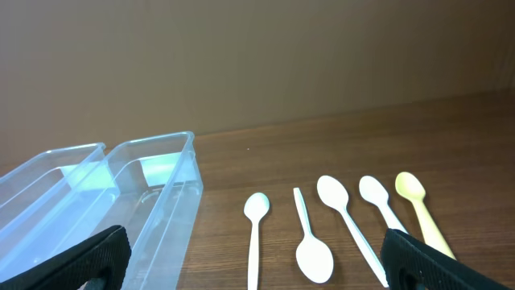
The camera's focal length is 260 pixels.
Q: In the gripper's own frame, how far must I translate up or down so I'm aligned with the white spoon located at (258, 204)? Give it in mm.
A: down 164 millimetres
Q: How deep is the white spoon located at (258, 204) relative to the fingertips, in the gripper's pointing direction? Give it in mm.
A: 235 millimetres
